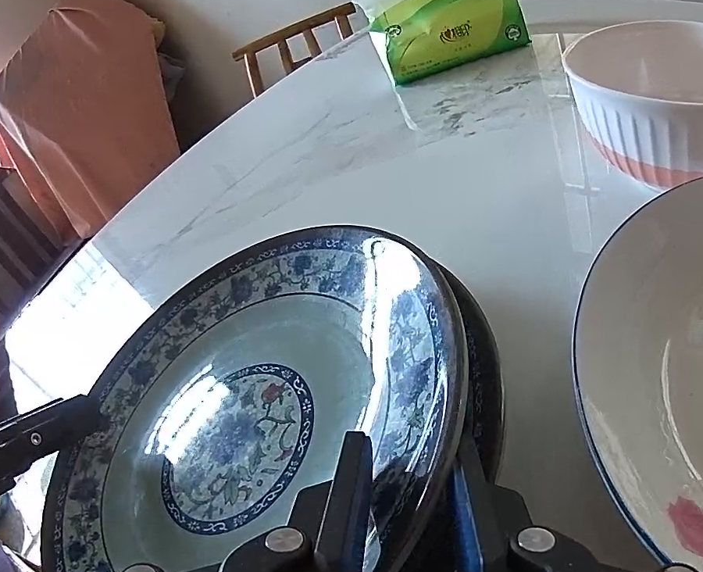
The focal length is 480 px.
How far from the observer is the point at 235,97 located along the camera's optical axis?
2.01 meters

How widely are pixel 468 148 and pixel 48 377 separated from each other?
347mm

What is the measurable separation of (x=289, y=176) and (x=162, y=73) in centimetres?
200.5

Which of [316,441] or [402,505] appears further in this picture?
[316,441]

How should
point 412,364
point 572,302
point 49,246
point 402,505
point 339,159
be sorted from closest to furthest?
point 402,505, point 412,364, point 572,302, point 339,159, point 49,246

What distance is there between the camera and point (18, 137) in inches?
66.57

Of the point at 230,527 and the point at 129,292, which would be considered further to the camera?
the point at 129,292

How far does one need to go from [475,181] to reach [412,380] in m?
0.15

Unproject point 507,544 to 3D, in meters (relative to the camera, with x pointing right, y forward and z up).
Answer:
(0.026, 0.071, -0.044)

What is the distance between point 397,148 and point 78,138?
6.318 feet

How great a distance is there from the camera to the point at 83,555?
0.15m

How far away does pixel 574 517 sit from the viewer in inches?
4.51

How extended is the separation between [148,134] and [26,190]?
0.85 meters

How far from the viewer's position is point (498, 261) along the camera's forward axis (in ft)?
0.66

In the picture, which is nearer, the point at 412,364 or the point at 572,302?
the point at 412,364

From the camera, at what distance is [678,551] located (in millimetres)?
77

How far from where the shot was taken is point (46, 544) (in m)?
0.15

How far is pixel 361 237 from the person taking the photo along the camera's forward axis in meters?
0.19

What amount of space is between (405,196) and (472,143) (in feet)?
0.20

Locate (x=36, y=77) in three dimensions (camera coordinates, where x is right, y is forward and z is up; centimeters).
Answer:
(-141.5, 164.9, 93.7)

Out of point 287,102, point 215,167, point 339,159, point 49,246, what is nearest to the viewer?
point 339,159

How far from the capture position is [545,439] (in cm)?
13.6

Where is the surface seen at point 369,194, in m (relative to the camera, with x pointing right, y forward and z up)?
(0.010, 0.286, 0.055)
